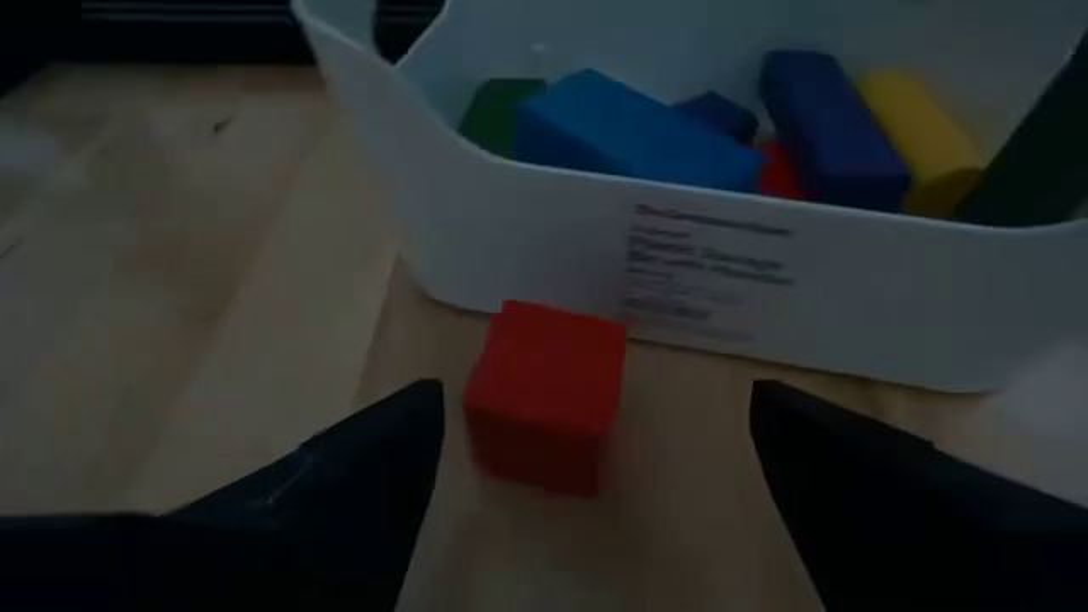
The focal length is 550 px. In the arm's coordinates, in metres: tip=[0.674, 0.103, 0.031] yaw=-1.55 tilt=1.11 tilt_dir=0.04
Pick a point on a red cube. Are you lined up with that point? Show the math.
Red cube: at (544, 391)
Spot straight below the gripper: (602, 405)
Gap right in the image ≈ -0.012 m
Gap up in the image ≈ 0.003 m
Image right, in the arm's axes = (cos(yaw), sin(yaw)) = (cos(-1.55), sin(-1.55)) = (0.021, -1.000)
Image up, in the arm's axes = (-sin(yaw), cos(yaw)) = (1.000, 0.021)
Move = gap right × image right + gap up × image up = -0.012 × (0.021, -1.000) + 0.003 × (1.000, 0.021) = (0.003, 0.012) m
Goal = tip + move = (0.674, 0.103) + (0.003, 0.012) = (0.677, 0.115) m
Distance to move = √(0.003² + 0.012²) = 0.012 m
Lined up (within 0.02 m)? 0.012 < 0.02, so yes
